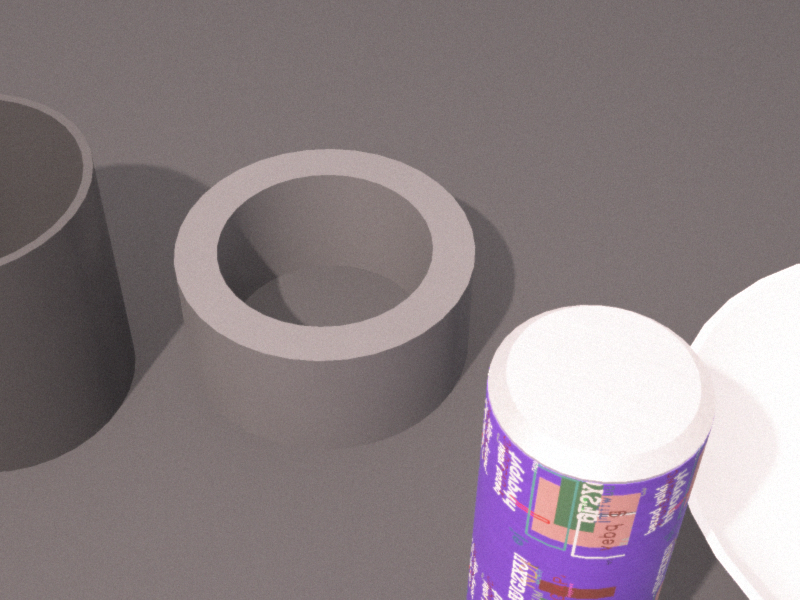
Looking at the spot at (25, 501) and the spot at (483, 590), the camera sits closer to the spot at (483, 590).
The image puts the spot at (584, 309) at a depth of thirty-one centimetres.
The distance between the camera and the spot at (41, 91) comes out to fifty-eight centimetres.
Along the camera's viewing axis, the spot at (247, 184) is forty-six centimetres out.
In this image, the depth of the spot at (447, 273) is roughly forty-three centimetres.
In this image, the depth of the spot at (82, 394) is roughly forty-three centimetres.
The spot at (584, 309) and the spot at (82, 394) are twenty centimetres apart.
